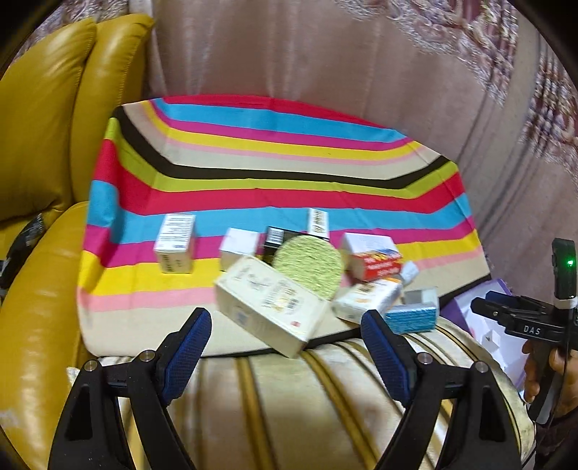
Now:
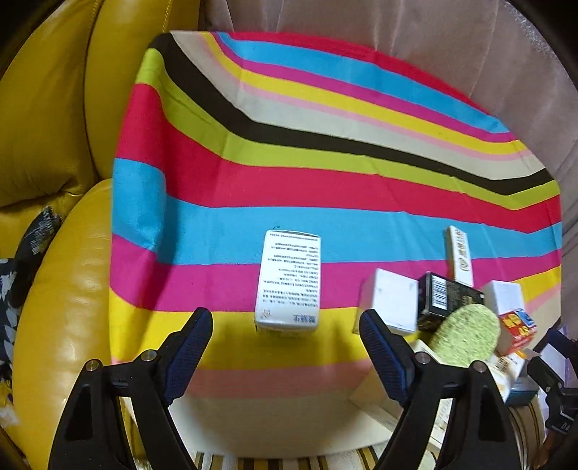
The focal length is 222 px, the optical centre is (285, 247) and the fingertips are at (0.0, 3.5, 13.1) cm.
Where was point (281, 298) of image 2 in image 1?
[168, 239]
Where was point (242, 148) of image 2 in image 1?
[165, 182]
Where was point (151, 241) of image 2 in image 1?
[109, 223]
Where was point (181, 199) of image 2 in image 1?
[127, 210]
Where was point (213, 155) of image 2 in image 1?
[146, 186]
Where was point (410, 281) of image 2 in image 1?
[252, 232]
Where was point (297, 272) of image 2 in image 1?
[179, 228]
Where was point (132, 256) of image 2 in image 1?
[98, 232]
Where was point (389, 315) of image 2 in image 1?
[233, 247]
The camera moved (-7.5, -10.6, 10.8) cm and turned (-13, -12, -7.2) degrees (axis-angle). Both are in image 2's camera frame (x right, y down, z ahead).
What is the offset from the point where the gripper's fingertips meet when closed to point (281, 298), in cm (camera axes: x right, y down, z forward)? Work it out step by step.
In image 1: (168, 239)
Lens distortion: large, but it mostly cancels out here
With the camera's turn undone = (168, 239) rotated by (13, 12, 7.2) degrees = (224, 179)
Shift in y = 179 - 298 = -119 px
Pixels from centre = 179 - 247 = -68 px
Depth = (focal length * move down - pixels from centre * move ahead) / shift = (222 * (-10.6) - (-68) * 10.8) / (-119) = (-2353.2 - (-734.4)) / (-119) = -1618.8 / (-119) = 13.6 cm
Right of the camera = (x - centre x) * depth / focal length = (281 - 285) * 13.6 / 222 = -0.2 cm
Down from the camera = (y - centre y) * depth / focal length = (298 - 247) * 13.6 / 222 = 3.1 cm
From the fingertips = (right, down, depth) - fingertips = (-0.2, 3.1, 13.6) - (0.0, 3.5, 13.1) = (-0.2, -0.4, 0.5) cm
If I closed now, would that point be between the fingertips? maybe
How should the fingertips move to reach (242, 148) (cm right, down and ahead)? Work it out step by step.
In image 1: (165, 182)
Lens distortion: too large to triangulate
Depth ~ 24.9 cm
Right of the camera ~ -5.2 cm
Down from the camera ~ -12.1 cm
From the fingertips = (right, down, depth) - fingertips = (-5.2, -12.1, 24.9) - (0.0, 3.5, 13.1) = (-5.2, -15.6, 11.8) cm
If I closed now, would that point be between the fingertips? no
